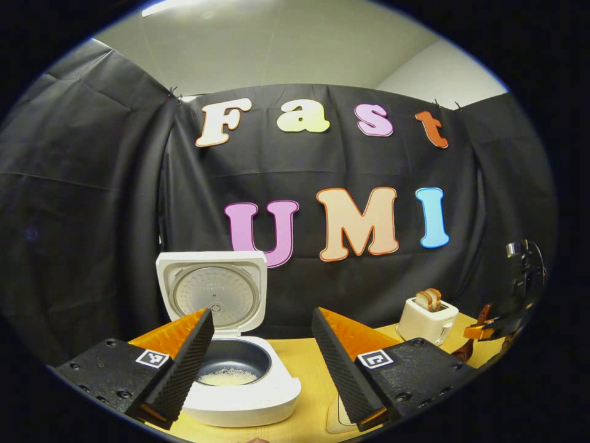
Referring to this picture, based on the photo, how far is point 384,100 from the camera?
737 mm

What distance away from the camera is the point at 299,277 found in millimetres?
723

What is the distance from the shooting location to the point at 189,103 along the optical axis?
82.2 cm

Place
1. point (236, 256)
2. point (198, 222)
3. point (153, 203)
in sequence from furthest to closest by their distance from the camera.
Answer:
point (198, 222) → point (153, 203) → point (236, 256)

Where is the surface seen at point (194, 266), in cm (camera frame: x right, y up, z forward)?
(-19.5, -10.2, 34.1)

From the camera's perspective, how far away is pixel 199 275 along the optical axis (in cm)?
35.2

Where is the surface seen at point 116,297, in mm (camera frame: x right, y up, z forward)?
(-551, -278, 382)

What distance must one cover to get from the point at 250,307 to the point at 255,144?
2.310 feet

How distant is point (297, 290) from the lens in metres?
0.720

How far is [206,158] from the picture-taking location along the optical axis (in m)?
0.781

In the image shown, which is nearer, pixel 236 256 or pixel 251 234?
pixel 236 256

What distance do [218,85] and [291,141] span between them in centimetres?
69.8

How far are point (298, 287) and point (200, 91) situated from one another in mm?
1328

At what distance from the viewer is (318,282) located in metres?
0.719

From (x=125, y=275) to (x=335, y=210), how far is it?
799mm

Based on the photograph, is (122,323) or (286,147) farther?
(286,147)

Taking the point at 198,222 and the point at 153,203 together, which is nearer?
the point at 153,203

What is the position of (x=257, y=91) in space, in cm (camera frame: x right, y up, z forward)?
(-15.8, 76.3, 79.9)

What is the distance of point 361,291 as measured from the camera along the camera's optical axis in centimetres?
71.4

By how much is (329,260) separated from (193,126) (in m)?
0.968

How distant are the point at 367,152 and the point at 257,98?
60.6 cm

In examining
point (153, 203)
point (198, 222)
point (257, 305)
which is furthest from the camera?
point (198, 222)

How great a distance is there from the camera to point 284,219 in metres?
0.723
